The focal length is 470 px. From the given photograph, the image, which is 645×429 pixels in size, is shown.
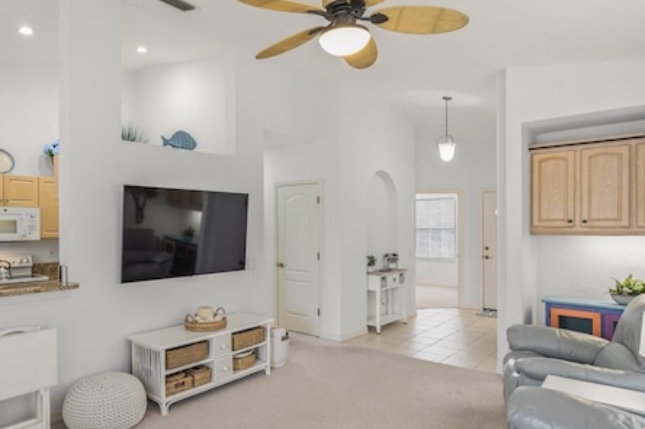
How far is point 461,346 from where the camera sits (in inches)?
225

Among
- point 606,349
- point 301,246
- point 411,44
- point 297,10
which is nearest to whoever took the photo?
point 297,10

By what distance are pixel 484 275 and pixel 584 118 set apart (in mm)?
4210

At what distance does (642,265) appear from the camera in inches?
178

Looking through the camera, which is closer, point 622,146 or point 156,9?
point 156,9

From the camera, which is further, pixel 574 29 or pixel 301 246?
pixel 301 246

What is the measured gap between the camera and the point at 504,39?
158 inches

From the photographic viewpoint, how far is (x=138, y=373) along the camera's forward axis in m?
3.49

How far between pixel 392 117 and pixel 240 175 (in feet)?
10.1

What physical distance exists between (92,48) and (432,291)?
870 centimetres

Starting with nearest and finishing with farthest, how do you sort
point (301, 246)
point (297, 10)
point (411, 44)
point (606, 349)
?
point (297, 10) → point (606, 349) → point (411, 44) → point (301, 246)

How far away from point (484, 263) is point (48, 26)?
283 inches

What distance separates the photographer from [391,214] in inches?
284

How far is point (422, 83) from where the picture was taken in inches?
216

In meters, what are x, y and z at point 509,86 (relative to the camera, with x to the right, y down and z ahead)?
(1.72, -1.19, 4.67)

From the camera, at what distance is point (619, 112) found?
439 centimetres

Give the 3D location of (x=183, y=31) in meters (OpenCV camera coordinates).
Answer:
(-1.24, -1.62, 4.09)

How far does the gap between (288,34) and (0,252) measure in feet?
12.5

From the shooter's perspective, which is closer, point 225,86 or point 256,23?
point 256,23

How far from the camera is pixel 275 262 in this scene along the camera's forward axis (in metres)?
6.23

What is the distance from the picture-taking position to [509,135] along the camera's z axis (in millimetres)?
4665

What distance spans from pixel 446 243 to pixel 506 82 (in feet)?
23.4

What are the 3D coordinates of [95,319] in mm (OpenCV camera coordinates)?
(-1736, 798, 3342)
